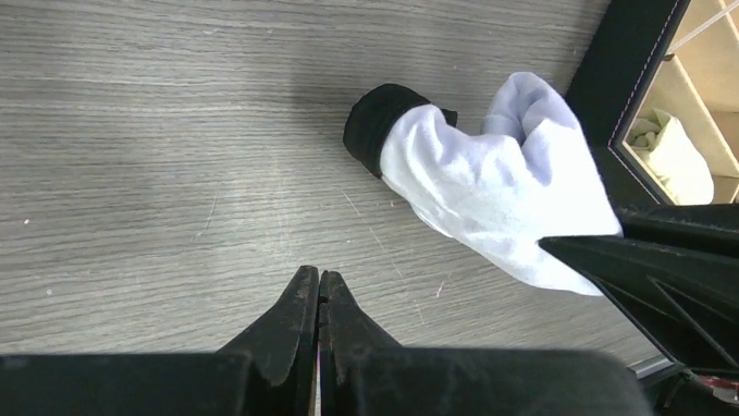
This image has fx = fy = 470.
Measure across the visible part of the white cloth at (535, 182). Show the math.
True size ≈ 9.2 cm
Edge pixels: (413, 109), (621, 233)
Apparent size = √((621 - 413)² + (233 - 109)²) = 242 px
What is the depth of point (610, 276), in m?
0.182
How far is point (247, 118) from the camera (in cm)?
21.5
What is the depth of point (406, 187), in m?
0.181
